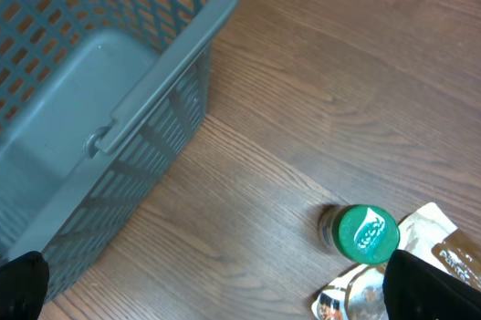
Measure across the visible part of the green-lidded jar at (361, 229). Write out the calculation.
Actual size ≈ 6.7 cm
Edges: (343, 256), (377, 206)
Size in pixels = √((377 − 343)² + (256 − 206)²) = 60 px
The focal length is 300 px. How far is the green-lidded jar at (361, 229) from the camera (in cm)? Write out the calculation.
Depth = focal length × actual size / size in pixels = 300 × 6.7 / 60 = 33.5 cm
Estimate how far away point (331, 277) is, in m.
0.40
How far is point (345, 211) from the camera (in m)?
0.34
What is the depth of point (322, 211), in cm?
41.4
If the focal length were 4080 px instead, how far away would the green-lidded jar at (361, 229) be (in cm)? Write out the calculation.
Depth = focal length × actual size / size in pixels = 4080 × 6.7 / 60 = 455.6 cm
